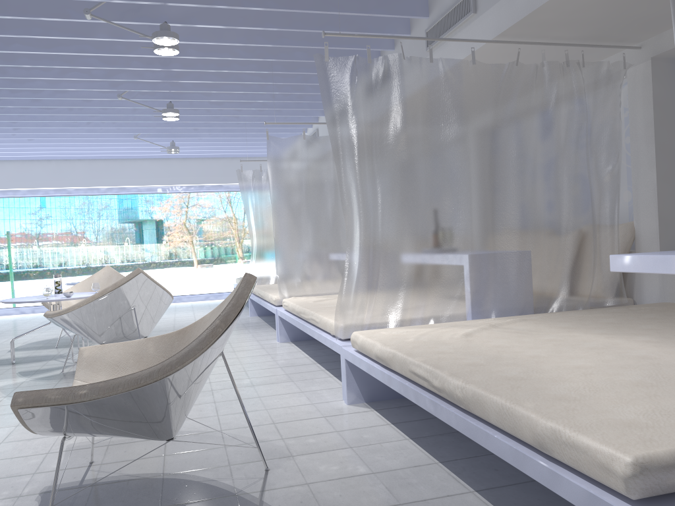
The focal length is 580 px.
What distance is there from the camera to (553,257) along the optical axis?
3.51 meters

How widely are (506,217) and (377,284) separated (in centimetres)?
88

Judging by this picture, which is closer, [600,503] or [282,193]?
[600,503]

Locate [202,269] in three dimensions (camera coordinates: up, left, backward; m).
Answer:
(-0.34, 2.71, -11.72)

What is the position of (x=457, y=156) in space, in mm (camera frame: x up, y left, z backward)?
(542, -671, -3279)

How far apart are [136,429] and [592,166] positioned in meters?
3.03

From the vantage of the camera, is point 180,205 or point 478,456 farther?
point 180,205

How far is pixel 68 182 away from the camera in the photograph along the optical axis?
9.43 m

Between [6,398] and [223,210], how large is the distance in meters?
8.39

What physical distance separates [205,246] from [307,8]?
8259 mm

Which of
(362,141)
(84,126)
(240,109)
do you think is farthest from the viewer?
(84,126)

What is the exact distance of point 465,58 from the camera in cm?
376

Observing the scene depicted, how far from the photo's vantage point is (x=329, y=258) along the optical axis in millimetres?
5382

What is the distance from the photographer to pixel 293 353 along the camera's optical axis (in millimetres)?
4656

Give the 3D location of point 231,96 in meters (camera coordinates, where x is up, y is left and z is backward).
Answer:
(1.68, 1.14, -6.28)

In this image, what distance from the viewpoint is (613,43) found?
3612 mm

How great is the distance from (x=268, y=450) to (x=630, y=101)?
10.1 feet

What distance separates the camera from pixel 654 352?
2.02 m

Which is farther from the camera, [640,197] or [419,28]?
[419,28]

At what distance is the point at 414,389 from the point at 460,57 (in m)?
2.48

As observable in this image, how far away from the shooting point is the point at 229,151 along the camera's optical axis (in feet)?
31.9

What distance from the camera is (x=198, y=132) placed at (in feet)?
25.9

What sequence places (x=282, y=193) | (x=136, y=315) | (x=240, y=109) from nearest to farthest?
1. (x=136, y=315)
2. (x=282, y=193)
3. (x=240, y=109)
